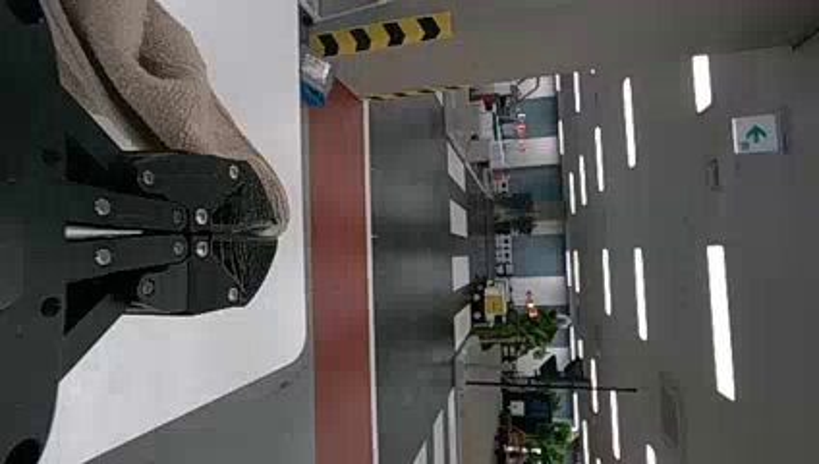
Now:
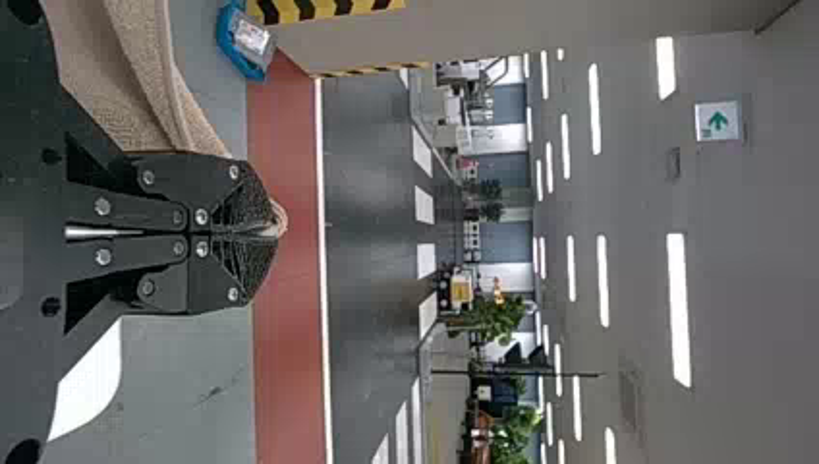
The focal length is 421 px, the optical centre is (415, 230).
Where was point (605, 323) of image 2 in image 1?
[643, 337]
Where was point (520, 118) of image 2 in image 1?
[552, 131]
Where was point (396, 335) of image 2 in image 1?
[434, 345]
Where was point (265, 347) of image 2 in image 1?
[323, 348]
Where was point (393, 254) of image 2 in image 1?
[429, 266]
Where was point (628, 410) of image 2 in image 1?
[669, 426]
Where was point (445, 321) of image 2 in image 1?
[478, 334]
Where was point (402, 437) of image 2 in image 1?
[439, 445]
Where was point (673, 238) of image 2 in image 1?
[713, 250]
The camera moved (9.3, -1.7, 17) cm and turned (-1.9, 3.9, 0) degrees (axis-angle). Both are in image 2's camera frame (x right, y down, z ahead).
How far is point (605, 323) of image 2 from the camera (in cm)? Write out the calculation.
Same point in image 1: (643, 337)
Lens distortion: small
With the camera's turn undone = (643, 337) rotated by (1.9, -3.9, 0) degrees = (606, 319)
Disparity in y = 319 - 323 = -4 px, too small to triangulate
Depth ≈ 576.0 cm
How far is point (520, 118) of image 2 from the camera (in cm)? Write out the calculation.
Same point in image 1: (552, 131)
Lens distortion: small
With the camera's turn undone = (552, 131) rotated by (1.9, -3.9, 0) degrees = (522, 118)
Disparity in x = 522 - 520 = 2 px, too small to triangulate
Depth ≈ 1264.4 cm
